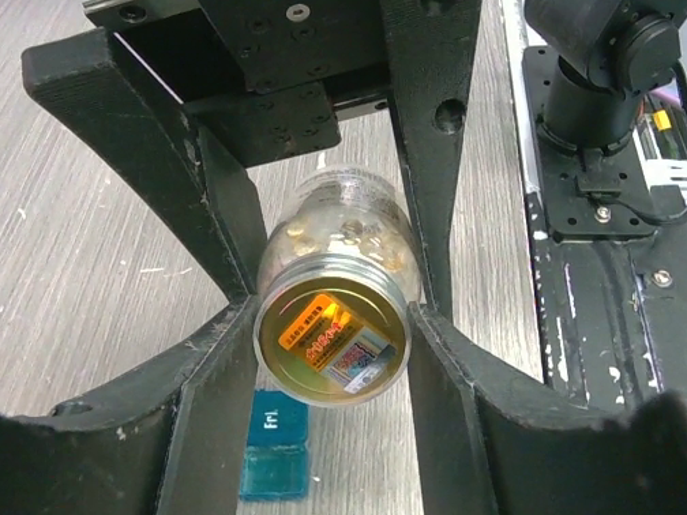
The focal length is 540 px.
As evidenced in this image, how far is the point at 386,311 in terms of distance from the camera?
13.1 centimetres

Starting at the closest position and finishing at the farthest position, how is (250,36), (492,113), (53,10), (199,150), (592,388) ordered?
1. (250,36)
2. (199,150)
3. (592,388)
4. (492,113)
5. (53,10)

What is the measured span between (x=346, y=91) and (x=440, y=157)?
0.175ft

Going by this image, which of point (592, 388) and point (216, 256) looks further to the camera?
point (592, 388)

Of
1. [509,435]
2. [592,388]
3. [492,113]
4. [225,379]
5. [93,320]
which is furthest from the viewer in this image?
[492,113]

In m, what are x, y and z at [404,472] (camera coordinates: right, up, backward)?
(0.033, -0.118, -0.295)

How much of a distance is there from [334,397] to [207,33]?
0.332 feet

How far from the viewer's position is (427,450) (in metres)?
0.113

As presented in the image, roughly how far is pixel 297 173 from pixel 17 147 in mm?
263

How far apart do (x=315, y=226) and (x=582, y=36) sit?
23.6 centimetres

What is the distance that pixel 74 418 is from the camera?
0.210ft

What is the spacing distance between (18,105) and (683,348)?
57.9 cm

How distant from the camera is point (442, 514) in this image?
0.098m

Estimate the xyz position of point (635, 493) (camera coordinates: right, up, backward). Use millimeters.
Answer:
(23, -19, -43)

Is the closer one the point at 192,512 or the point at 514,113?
the point at 192,512

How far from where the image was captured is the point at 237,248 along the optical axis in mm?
158

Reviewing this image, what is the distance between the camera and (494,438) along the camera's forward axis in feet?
0.221

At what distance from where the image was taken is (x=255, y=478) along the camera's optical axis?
28.3 centimetres

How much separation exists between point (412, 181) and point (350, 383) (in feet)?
0.183

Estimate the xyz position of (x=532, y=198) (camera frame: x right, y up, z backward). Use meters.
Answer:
(0.136, 0.043, -0.385)

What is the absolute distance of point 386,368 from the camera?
13.6 cm

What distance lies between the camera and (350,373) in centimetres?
13.8

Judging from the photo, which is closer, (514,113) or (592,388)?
(592,388)
